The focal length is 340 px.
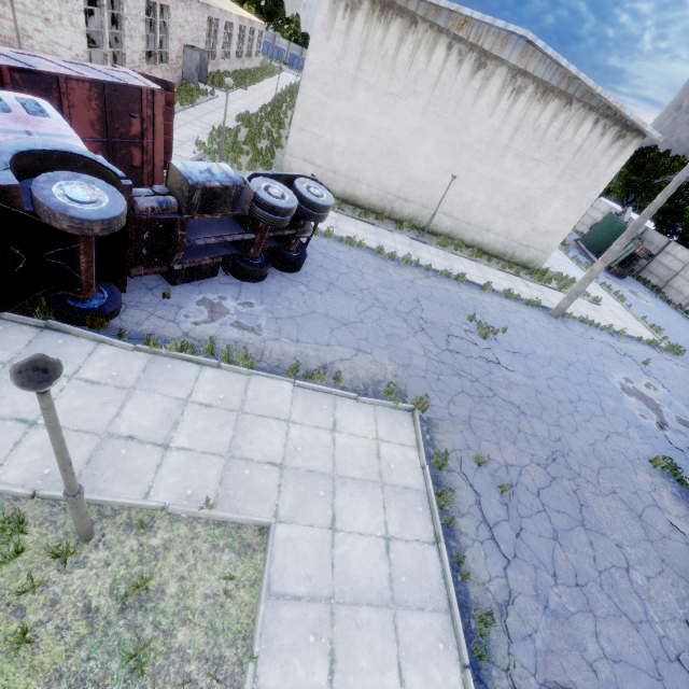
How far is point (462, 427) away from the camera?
8812 millimetres

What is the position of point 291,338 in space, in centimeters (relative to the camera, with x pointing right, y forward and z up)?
(-140, 907, 16)

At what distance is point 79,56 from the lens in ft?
51.1

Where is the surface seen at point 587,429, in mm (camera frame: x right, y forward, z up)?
(7575, 10750, -2637)

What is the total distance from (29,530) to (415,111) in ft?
62.6

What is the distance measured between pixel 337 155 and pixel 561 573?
59.1ft

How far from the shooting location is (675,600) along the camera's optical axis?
7.20 metres

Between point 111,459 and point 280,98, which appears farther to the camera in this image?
point 280,98

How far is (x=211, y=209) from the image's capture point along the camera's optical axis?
26.0 feet

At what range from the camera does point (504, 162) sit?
17.5 m

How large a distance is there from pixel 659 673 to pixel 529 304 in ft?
44.6

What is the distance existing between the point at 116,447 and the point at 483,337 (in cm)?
1146

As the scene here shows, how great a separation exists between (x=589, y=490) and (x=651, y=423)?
6190mm

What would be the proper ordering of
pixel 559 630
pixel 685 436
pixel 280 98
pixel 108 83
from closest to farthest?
pixel 559 630, pixel 108 83, pixel 685 436, pixel 280 98

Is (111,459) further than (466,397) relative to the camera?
No

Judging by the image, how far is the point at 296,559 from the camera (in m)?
5.27

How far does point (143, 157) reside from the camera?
11477 mm

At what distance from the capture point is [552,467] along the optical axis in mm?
8891

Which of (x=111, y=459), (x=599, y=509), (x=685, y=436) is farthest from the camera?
(x=685, y=436)

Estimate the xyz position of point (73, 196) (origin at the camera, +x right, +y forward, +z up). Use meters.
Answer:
(-4.37, 5.57, 2.39)

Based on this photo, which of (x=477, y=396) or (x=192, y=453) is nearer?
(x=192, y=453)

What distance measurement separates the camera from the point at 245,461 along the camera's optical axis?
6199 millimetres

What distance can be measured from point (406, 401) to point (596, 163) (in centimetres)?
1783
